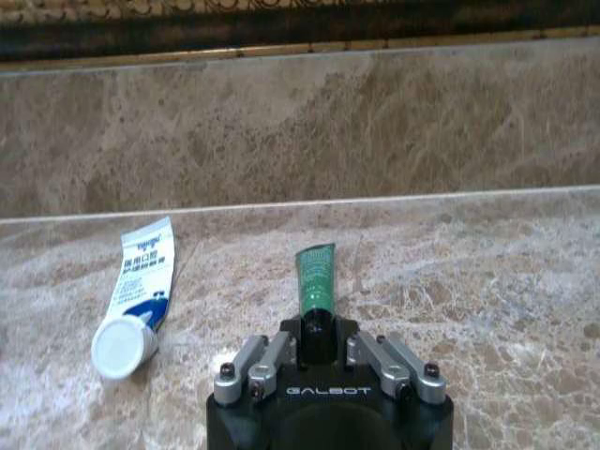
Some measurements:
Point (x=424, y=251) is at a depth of 28.4 centimeters.
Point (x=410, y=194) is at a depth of 35.1 centimeters.
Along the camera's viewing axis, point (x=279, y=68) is 30.7 centimeters out.
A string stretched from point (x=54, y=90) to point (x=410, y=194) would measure 38.8 centimeters.
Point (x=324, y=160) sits 33.8 centimeters from the camera.
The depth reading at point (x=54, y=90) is 31.1 centimeters.
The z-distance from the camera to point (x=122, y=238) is 30.1 centimeters.
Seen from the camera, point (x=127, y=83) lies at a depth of 31.0 centimeters.
